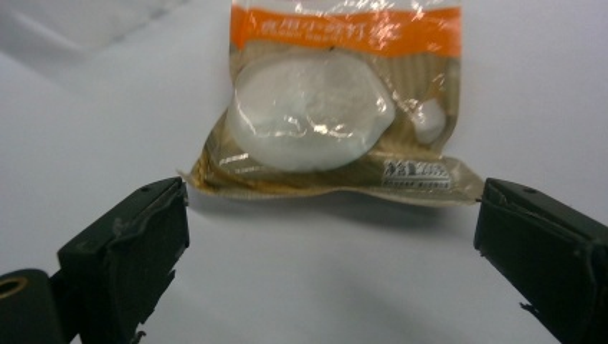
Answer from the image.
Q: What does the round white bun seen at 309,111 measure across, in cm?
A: Probably around 8.8 cm.
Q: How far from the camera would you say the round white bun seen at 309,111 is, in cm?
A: The depth is 16.0 cm.
